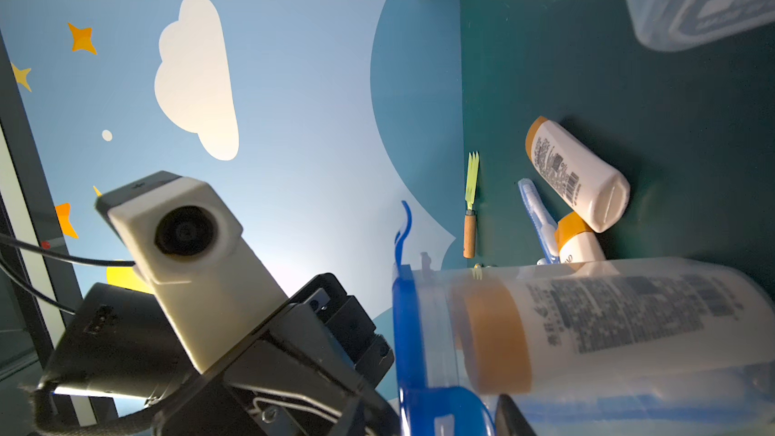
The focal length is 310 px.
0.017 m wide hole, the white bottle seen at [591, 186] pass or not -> No.
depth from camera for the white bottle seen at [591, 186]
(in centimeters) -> 19
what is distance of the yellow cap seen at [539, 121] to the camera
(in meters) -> 0.26
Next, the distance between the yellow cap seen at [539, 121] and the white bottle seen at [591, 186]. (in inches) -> 4
